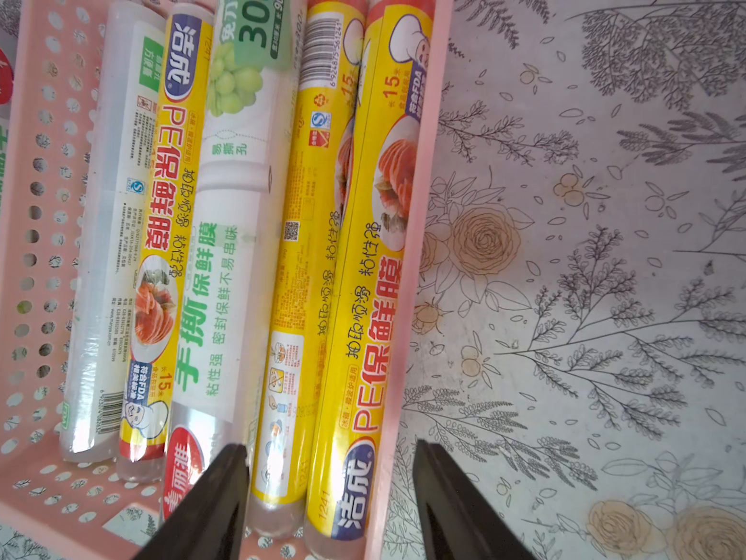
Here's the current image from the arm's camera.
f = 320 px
You're looking through the wrist camera. How would you move to aim straight at the pink basket at 70,504? No need to be exact.
0.16 meters to the left and 0.12 meters down
How far must the jaws travel forward to reach the level of the pink basket at 70,504? No need to be exact.
0.06 meters
